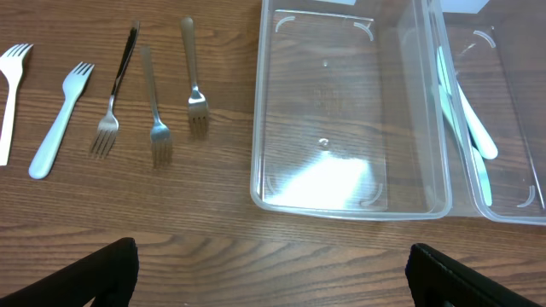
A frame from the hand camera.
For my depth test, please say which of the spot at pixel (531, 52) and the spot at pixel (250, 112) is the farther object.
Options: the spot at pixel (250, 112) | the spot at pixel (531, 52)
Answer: the spot at pixel (531, 52)
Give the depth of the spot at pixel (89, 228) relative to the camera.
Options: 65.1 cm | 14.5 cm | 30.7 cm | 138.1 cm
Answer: 30.7 cm
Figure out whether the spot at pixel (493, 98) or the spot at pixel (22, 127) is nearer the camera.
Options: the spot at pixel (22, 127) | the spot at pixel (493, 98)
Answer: the spot at pixel (22, 127)
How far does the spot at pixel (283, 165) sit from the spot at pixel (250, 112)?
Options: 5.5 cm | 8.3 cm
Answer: 8.3 cm
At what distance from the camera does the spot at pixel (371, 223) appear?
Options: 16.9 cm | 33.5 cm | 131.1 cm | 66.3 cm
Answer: 33.5 cm
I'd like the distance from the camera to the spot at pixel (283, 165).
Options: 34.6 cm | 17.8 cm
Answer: 34.6 cm
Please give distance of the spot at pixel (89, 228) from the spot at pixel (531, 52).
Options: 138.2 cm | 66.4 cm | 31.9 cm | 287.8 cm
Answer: 66.4 cm
